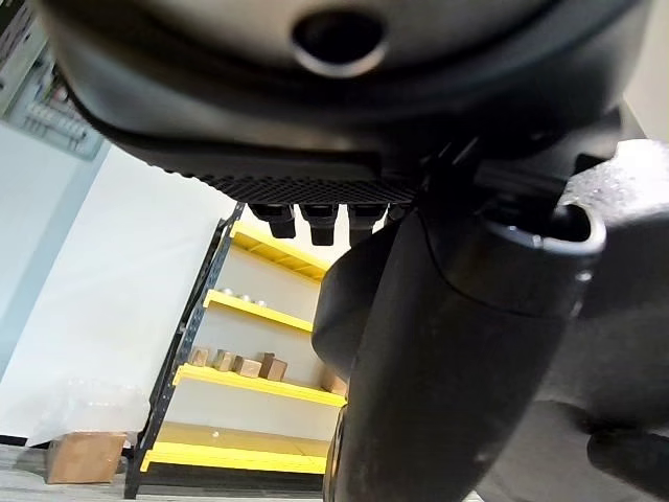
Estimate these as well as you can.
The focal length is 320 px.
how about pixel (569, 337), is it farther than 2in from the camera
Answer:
yes
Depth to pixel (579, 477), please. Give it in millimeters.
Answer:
Maybe 137mm.
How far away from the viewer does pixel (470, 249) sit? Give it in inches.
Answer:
2.2in.
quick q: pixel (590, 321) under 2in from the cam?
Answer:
no
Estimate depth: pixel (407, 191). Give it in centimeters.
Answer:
Roughly 7.0cm.
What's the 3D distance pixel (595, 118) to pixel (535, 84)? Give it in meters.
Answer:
Close to 0.013m.
